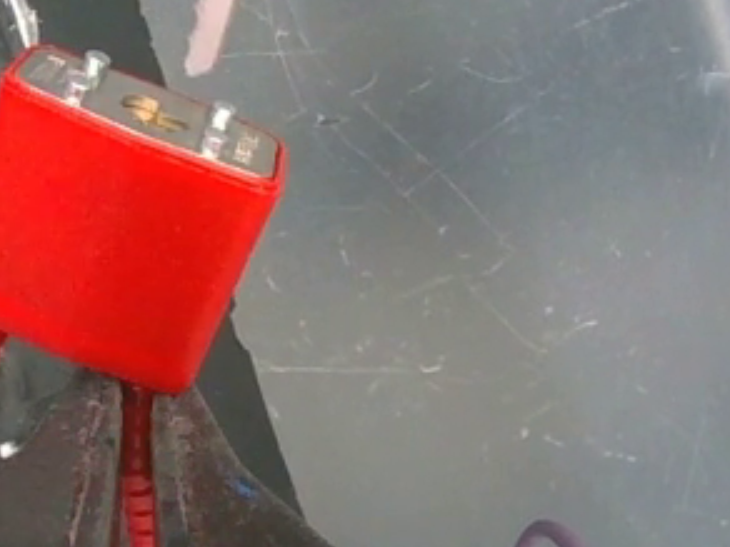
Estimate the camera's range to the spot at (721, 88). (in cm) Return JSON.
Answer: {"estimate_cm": 67.0}
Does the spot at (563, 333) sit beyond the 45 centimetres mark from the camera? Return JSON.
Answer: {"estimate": true}
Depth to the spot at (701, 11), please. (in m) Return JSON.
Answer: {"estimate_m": 0.666}
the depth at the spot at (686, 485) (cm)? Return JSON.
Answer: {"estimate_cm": 62.2}
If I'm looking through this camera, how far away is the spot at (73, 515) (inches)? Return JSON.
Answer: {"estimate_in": 3.5}
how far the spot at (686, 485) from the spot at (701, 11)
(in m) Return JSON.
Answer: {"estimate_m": 0.269}
